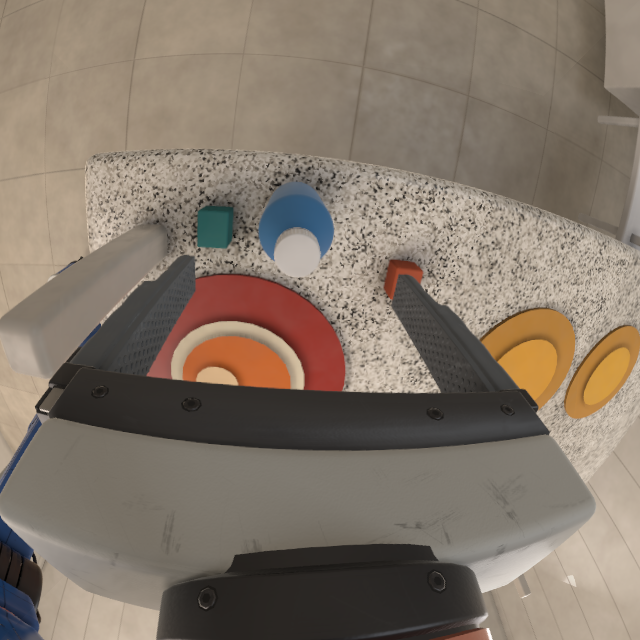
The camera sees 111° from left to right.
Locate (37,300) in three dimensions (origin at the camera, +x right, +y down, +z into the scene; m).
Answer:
(-0.216, -0.015, 0.189)

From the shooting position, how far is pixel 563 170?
3.487 ft

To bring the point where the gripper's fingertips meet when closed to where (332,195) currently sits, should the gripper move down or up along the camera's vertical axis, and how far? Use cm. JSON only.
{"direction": "up", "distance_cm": 13.8}

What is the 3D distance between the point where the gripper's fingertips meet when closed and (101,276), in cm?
19.0

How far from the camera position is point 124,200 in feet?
1.26

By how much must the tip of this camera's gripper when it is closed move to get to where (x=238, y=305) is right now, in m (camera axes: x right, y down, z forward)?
(-0.103, 0.004, 0.262)

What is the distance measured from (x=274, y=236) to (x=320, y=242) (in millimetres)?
37

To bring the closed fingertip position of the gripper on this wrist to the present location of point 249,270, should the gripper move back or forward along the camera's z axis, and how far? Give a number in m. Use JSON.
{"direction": "forward", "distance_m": 0.246}

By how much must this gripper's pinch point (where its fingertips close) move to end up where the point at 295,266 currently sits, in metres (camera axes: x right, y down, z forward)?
(-0.002, -0.012, 0.020)

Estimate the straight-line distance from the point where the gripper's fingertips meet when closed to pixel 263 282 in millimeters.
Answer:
258

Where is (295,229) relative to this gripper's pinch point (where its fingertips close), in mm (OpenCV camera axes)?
(-3, -39, 20)

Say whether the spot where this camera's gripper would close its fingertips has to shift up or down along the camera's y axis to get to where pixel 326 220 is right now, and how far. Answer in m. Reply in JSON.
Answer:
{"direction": "up", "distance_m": 0.059}

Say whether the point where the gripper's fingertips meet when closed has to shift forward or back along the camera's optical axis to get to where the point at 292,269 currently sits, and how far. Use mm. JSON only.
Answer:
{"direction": "forward", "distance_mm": 21}

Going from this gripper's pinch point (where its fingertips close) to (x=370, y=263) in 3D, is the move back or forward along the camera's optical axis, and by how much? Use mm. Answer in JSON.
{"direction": "forward", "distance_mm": 255}

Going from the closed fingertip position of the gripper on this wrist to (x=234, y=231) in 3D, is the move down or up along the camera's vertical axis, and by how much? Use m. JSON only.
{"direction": "up", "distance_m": 0.094}

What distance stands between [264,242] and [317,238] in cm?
4.9

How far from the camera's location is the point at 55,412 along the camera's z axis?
0.06 meters

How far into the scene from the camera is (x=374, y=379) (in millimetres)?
563

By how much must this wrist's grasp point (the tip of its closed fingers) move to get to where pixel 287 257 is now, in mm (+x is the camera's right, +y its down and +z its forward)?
(-8, -18, 16)

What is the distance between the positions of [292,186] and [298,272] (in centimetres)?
15.6
